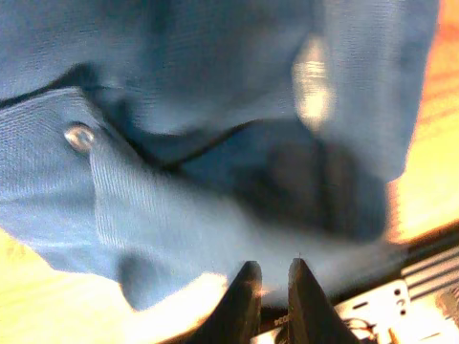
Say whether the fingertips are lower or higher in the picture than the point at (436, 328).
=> higher
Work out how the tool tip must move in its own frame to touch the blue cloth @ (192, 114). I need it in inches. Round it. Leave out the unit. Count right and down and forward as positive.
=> -2, -1, 4
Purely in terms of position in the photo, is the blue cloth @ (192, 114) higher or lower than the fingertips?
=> higher
